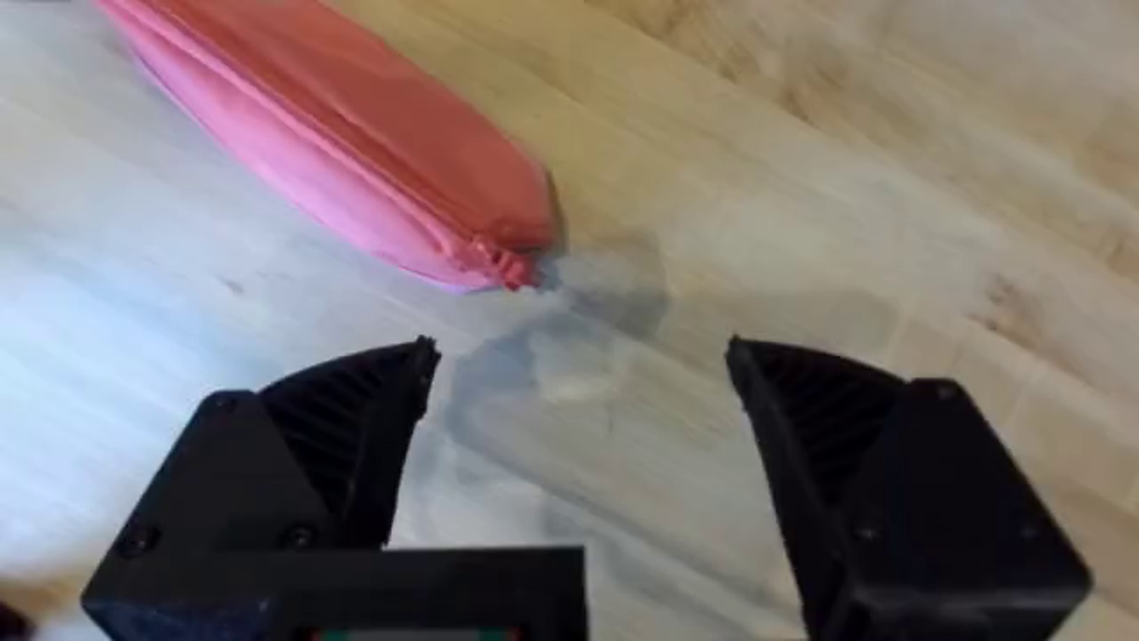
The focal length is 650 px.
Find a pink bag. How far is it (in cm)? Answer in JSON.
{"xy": [342, 123], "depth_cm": 24.7}
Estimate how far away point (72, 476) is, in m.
0.334
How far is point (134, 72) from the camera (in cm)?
33.4
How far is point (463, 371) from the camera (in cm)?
33.5
